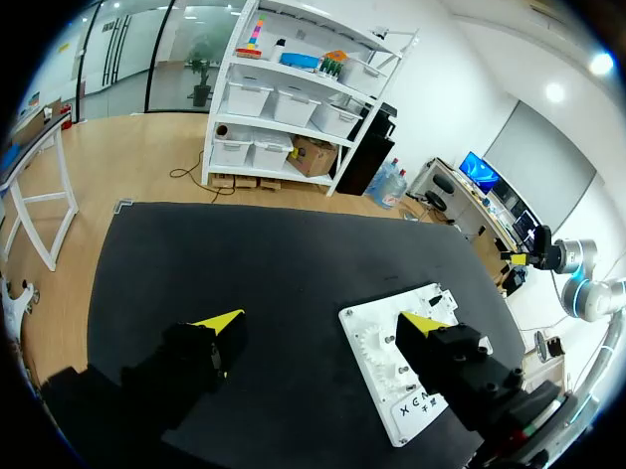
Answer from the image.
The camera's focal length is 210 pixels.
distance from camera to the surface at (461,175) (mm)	2470
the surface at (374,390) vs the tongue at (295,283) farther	no tongue in this image
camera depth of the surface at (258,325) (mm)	241
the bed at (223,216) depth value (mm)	bed not found
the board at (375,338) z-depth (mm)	277
